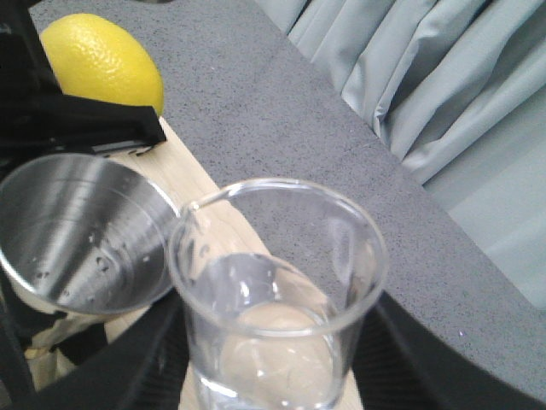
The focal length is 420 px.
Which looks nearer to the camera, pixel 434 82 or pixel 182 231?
pixel 182 231

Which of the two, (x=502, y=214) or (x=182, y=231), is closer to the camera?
(x=182, y=231)

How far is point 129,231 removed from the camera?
0.419 ft

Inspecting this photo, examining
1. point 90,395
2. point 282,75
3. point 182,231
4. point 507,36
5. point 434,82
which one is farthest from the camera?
point 282,75

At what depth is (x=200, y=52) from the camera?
1.520ft

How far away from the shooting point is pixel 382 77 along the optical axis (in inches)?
21.22

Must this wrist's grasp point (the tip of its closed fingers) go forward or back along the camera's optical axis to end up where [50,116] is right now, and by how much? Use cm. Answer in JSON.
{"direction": "forward", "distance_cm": 2.6}

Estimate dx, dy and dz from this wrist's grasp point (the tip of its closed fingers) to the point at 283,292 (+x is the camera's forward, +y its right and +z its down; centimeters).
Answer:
(2.3, 0.2, 0.1)

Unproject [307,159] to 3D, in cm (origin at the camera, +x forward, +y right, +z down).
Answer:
(45.3, 3.4, -3.9)

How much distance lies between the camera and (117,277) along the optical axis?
0.418 ft

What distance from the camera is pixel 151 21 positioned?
44.8cm

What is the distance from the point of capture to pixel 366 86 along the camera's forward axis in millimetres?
566

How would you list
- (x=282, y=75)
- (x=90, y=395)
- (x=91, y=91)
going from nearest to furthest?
(x=90, y=395)
(x=91, y=91)
(x=282, y=75)

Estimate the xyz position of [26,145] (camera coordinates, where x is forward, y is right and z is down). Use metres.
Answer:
(0.143, -0.084, -0.017)

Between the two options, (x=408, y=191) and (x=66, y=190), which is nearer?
(x=66, y=190)

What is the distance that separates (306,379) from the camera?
0.114 meters

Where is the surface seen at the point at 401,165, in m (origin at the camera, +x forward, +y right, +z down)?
(0.561, 0.168, -0.041)

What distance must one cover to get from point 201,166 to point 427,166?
1.048 feet

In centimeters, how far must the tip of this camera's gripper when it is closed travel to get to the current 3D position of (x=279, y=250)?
2.0

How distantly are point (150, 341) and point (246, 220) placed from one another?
5.1 centimetres

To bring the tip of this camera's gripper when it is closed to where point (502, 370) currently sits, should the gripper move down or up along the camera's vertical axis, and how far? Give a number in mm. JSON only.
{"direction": "down", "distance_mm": 138}

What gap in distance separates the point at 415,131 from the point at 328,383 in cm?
46.7

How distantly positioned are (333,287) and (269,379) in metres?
0.033

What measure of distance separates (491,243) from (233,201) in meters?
0.511

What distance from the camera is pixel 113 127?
0.177 m

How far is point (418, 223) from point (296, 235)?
40.2 centimetres

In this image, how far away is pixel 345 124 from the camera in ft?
1.797
